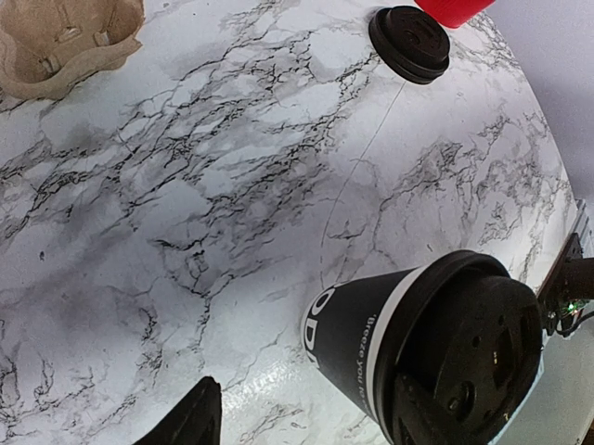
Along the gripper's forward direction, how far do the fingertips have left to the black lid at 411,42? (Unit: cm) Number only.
22.9

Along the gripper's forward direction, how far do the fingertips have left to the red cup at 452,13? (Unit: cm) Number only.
31.4

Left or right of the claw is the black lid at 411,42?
right

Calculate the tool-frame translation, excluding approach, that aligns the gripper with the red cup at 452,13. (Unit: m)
0.182 to the right and 0.206 up

